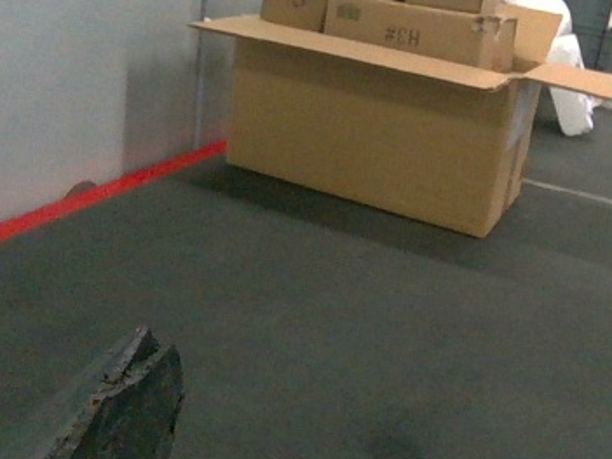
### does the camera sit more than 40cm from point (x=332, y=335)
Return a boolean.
true

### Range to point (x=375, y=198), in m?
1.096m

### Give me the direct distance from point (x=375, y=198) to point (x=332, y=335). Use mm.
389mm

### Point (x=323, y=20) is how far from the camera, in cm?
109.9cm

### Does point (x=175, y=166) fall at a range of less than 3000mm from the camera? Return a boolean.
true

